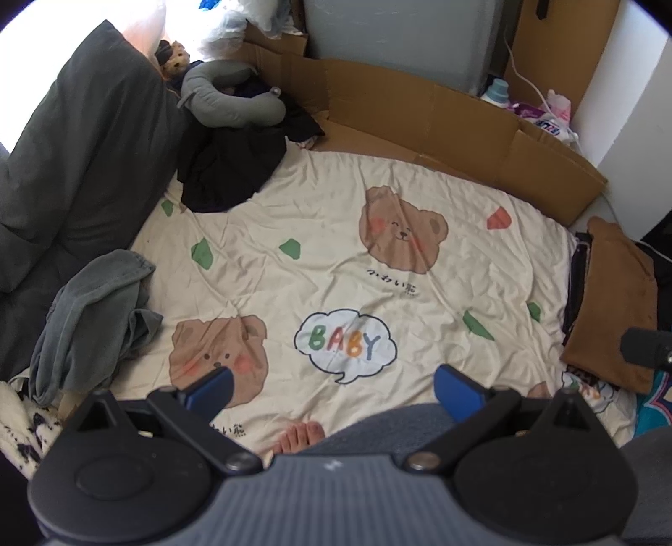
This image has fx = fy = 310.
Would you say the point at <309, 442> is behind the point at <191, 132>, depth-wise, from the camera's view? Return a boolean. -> False
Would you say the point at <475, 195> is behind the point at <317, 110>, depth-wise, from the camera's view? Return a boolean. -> False
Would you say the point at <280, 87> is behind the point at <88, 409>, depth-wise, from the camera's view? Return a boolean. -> True
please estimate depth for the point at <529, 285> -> Around 55.2 centimeters
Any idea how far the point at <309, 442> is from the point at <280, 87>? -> Around 89.5 centimeters
